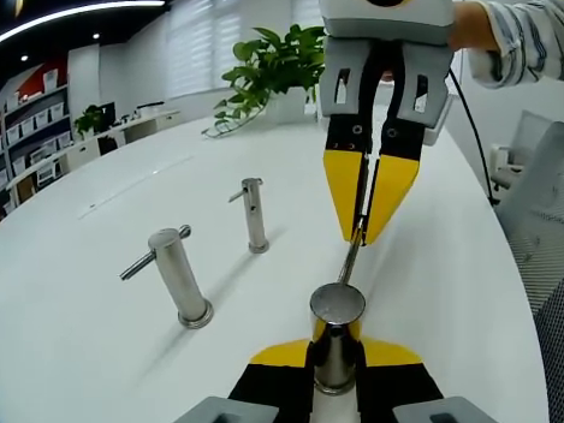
distance from camera to the metal pin at (337, 321) ... 7.7 cm.
distance from camera to the spot at pixel (434, 146) ... 55.9 cm.
distance from camera to the spot at pixel (526, 113) ... 123.1 cm.
distance from camera to the spot at pixel (435, 395) ... 5.2 cm.
distance from camera to the spot at pixel (283, 76) ... 71.0 cm.
distance from camera to the spot at pixel (309, 188) ... 33.6 cm.
